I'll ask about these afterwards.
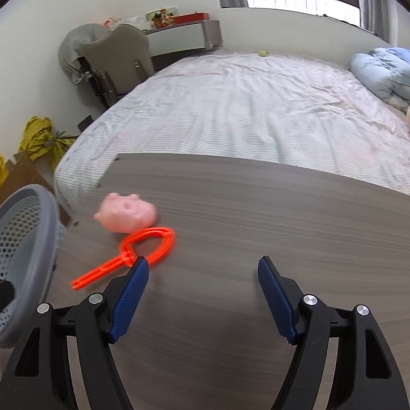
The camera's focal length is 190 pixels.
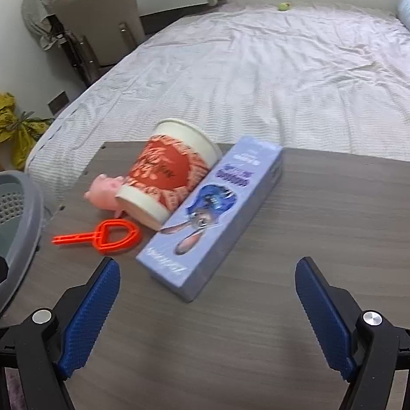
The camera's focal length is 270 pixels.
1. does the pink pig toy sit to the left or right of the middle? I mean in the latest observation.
Left.
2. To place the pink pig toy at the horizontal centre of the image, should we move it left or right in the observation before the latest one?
Right.
